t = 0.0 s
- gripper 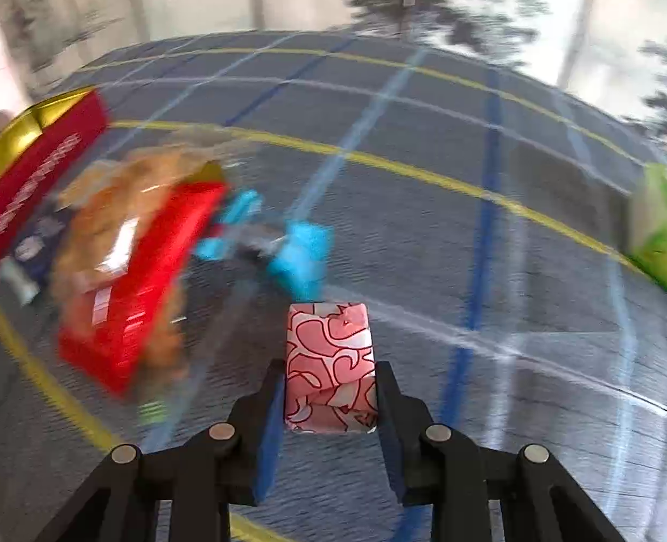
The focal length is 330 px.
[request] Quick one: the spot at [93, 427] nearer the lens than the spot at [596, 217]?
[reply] yes
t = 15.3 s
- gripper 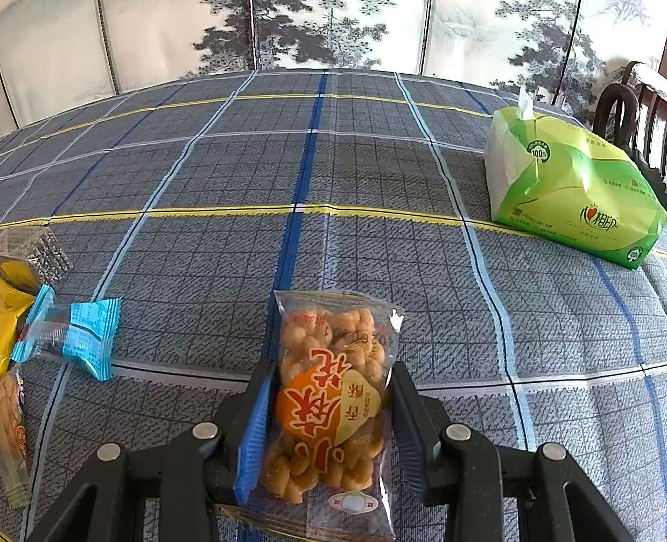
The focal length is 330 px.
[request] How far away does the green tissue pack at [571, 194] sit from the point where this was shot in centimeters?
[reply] The green tissue pack at [571, 194] sits about 15.7 cm away.
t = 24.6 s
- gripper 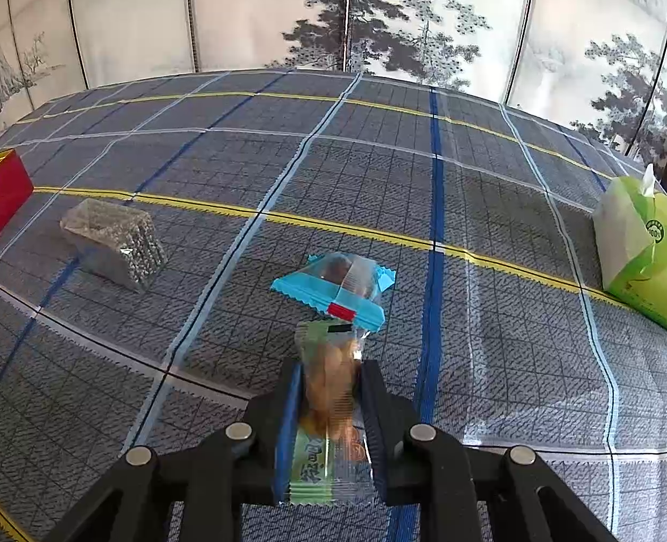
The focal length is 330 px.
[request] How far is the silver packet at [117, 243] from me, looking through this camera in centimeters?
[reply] It's roughly 12.5 cm from the lens.
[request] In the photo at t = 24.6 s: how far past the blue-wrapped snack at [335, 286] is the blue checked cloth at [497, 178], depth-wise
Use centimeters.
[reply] by 11.9 cm
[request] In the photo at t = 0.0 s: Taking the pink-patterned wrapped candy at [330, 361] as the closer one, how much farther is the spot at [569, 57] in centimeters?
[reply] I'd say 50.8 cm.
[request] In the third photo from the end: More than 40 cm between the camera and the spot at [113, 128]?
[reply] no
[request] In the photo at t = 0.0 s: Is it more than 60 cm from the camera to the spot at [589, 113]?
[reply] no
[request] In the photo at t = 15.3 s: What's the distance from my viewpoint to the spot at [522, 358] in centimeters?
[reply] About 13.0 cm from the camera.
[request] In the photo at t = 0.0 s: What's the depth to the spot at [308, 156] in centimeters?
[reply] About 21.7 cm.
